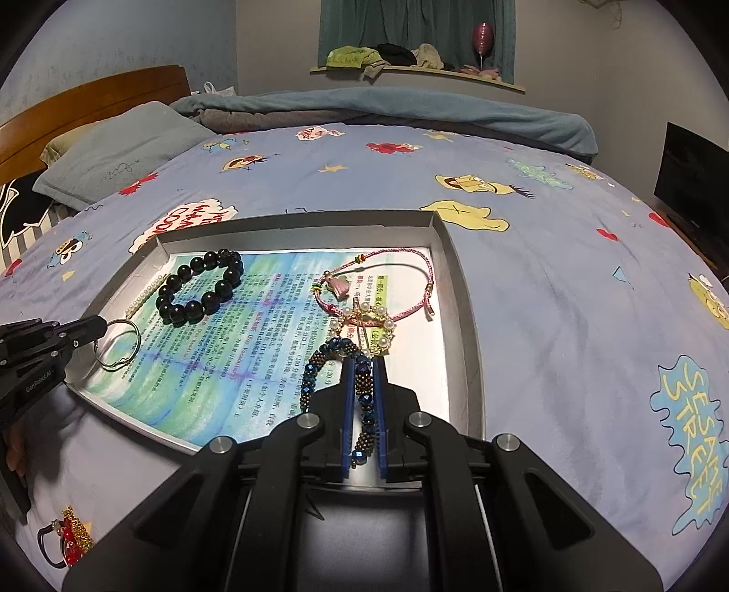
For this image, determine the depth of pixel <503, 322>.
17.0 cm
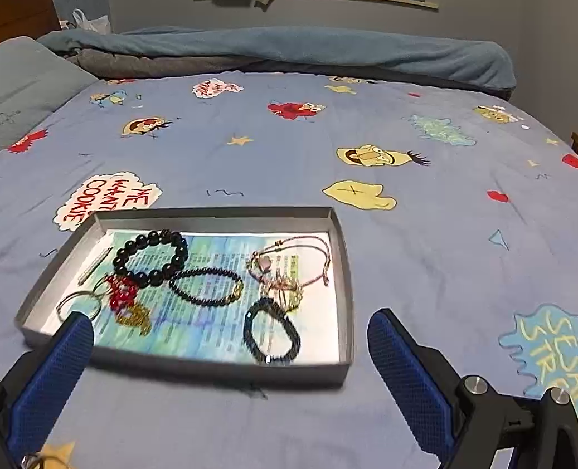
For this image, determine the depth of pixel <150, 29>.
126.9 cm
